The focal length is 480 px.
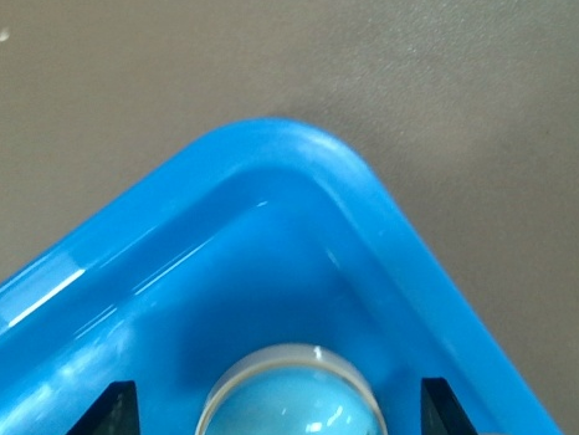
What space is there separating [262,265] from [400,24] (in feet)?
0.32

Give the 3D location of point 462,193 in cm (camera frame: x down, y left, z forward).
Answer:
(-0.9, -6.2, 16.8)

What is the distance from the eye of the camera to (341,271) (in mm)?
166

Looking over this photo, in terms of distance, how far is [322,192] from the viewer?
0.459 ft

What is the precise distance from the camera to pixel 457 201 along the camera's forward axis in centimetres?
16.8

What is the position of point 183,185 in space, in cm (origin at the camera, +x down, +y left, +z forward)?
(-0.9, 3.0, 13.6)

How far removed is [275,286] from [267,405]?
1.55 inches

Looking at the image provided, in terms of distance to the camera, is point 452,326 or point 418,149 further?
point 418,149

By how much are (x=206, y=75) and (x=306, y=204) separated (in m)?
0.06

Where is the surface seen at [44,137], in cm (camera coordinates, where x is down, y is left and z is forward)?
(-2.7, 8.3, 16.7)

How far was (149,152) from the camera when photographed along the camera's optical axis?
167 millimetres

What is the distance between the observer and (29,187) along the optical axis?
16.7 centimetres

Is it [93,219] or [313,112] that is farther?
[313,112]

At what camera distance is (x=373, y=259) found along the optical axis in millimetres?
139

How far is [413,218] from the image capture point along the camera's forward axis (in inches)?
6.64

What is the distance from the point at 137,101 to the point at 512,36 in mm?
134

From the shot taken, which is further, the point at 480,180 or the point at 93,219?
the point at 480,180

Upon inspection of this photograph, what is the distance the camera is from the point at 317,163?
13.6cm

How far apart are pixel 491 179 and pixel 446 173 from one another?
0.054 ft

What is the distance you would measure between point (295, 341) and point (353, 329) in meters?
0.02

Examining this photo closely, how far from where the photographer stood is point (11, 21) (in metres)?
0.17
